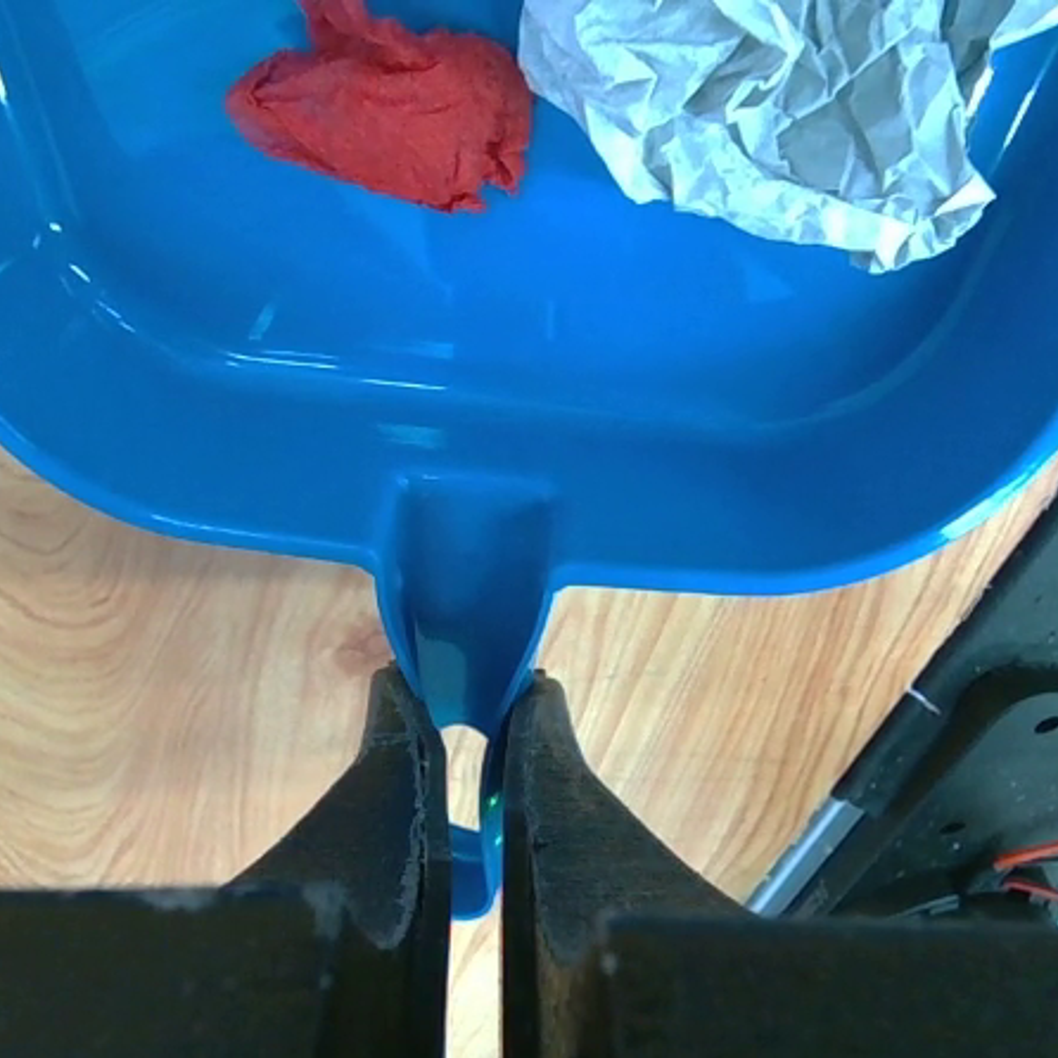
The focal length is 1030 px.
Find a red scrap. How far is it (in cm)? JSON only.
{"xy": [392, 107], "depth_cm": 10.5}
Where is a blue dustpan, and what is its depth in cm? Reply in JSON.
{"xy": [551, 392], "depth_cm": 13.1}
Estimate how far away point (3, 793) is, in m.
0.188
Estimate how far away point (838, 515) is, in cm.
11.5
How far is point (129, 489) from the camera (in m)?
0.114
